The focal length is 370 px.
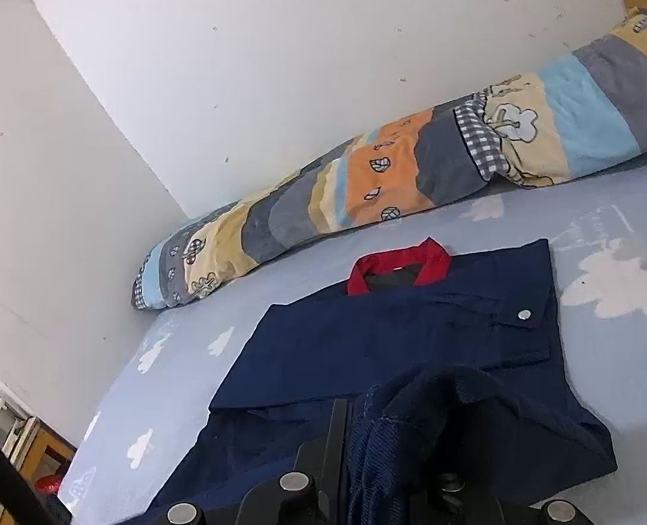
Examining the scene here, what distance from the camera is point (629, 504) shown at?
0.149 m

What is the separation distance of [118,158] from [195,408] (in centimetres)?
124.0

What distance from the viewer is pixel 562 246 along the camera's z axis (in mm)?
408

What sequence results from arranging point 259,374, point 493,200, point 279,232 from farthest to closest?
1. point 279,232
2. point 493,200
3. point 259,374

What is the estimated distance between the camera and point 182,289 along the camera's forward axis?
1.072m

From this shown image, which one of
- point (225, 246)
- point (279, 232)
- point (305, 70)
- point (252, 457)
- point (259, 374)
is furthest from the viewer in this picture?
point (305, 70)

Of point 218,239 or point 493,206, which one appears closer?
point 493,206

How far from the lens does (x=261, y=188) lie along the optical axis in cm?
144.0

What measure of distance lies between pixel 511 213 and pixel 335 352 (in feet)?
1.185

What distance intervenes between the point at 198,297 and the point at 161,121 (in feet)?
2.666

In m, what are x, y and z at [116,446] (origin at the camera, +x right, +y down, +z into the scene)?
(-0.515, 0.412, 0.691)

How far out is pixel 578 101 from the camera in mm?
479

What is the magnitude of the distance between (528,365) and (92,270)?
1.345 m

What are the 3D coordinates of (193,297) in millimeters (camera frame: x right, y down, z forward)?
(-406, 99, 1079)

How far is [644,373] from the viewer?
0.219 metres

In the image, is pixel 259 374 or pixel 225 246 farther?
pixel 225 246

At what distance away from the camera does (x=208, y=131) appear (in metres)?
1.340

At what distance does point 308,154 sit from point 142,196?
0.740 meters

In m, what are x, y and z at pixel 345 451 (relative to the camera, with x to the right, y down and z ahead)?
(0.005, 0.052, 0.090)

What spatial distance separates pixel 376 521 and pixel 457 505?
0.74 inches

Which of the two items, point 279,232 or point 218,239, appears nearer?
point 279,232

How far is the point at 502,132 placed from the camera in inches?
22.01

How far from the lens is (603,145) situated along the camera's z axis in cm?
43.8
